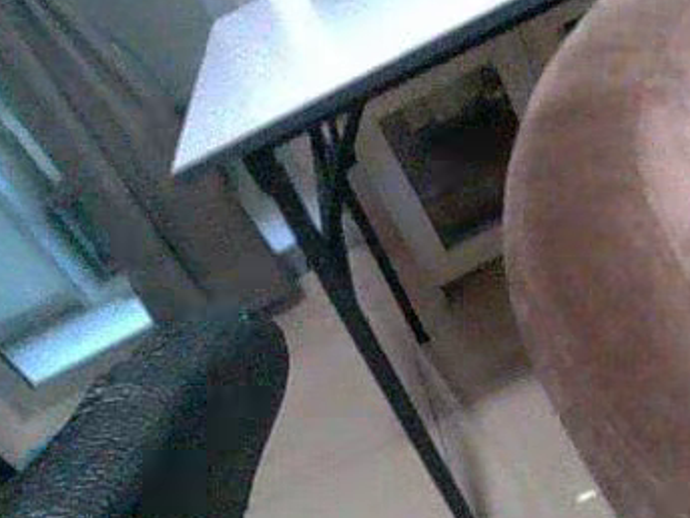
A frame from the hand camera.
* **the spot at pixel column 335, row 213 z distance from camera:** 0.980 m
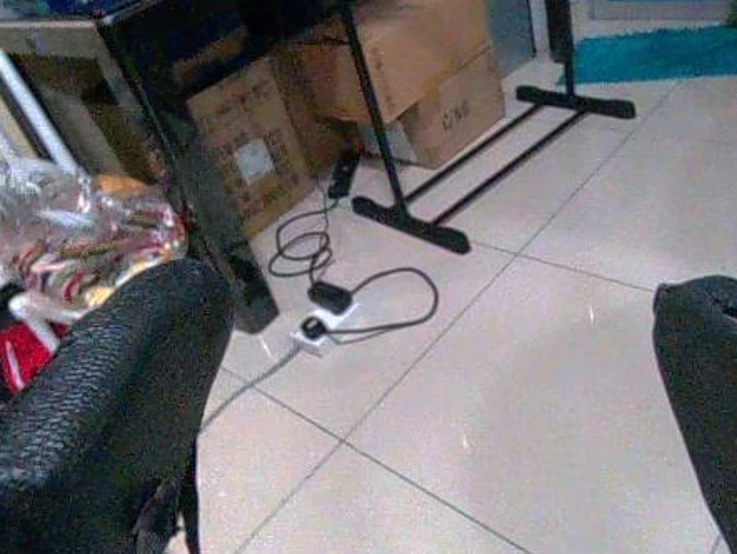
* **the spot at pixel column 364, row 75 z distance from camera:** 1.319 m
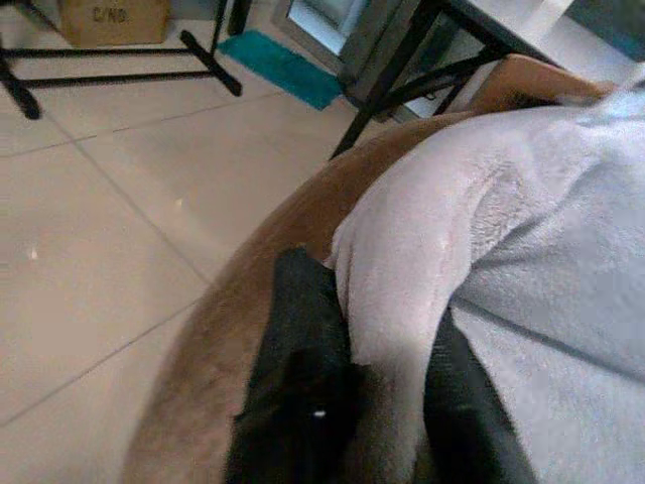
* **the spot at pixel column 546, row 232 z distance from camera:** 0.081 m
